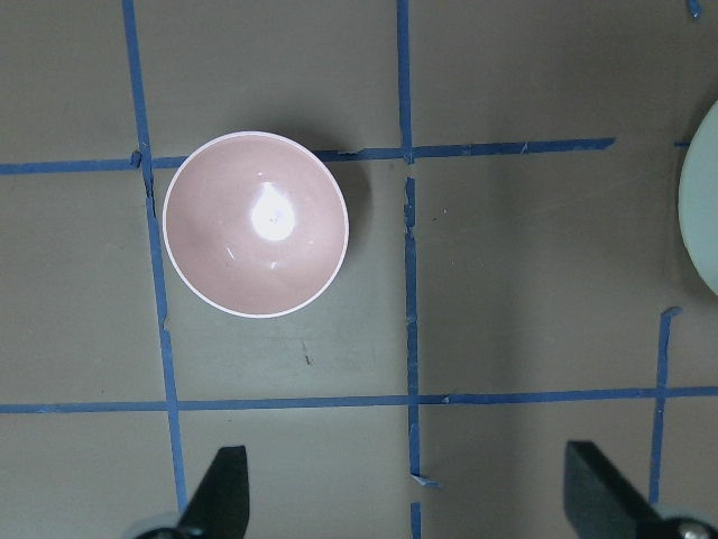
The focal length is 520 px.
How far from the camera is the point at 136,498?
21.28 inches

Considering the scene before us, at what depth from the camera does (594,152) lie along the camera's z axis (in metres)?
0.463

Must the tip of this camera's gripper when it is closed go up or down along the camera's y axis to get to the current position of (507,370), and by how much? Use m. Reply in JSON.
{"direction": "down", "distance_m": 0.040}

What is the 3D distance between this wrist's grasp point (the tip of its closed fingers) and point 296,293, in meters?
0.294

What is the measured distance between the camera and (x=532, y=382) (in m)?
0.505

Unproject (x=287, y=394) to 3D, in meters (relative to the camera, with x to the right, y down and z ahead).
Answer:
(-0.076, 0.125, 0.514)

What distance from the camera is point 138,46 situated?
457 mm

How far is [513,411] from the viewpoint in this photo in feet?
1.676

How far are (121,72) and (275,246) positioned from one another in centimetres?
20.5

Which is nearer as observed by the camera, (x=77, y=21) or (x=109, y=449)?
(x=77, y=21)

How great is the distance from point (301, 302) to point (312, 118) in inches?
6.57

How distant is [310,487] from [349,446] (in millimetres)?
62

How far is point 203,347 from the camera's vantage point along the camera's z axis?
50.8 centimetres

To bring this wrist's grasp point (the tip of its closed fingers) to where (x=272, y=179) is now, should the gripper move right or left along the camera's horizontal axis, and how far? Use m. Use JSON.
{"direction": "left", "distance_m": 0.095}

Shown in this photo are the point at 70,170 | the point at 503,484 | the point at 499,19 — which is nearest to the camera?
the point at 499,19

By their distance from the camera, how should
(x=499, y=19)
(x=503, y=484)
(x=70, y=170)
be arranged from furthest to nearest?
1. (x=503, y=484)
2. (x=70, y=170)
3. (x=499, y=19)

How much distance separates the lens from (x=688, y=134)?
0.458 meters

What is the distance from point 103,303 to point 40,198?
0.113 metres

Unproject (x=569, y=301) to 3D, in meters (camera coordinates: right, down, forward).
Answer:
(0.193, 0.031, 0.489)

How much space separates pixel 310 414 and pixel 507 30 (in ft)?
1.310

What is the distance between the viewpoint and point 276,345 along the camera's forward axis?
505 millimetres

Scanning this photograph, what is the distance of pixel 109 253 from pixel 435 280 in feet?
1.020

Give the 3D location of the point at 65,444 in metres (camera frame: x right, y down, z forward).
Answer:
(-0.307, 0.180, 0.532)

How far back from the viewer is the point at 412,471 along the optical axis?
0.526 metres

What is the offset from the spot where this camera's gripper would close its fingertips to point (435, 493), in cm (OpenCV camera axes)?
(6.2, 17.1, 36.9)

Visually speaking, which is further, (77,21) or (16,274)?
(16,274)
